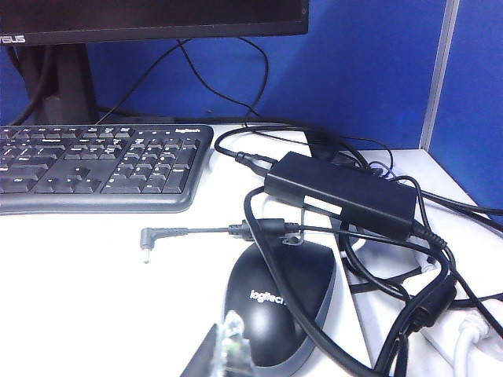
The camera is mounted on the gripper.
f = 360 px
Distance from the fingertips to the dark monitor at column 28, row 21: 0.418 meters.
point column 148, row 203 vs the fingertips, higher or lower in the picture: Higher.
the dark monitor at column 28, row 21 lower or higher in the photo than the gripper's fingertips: Higher.
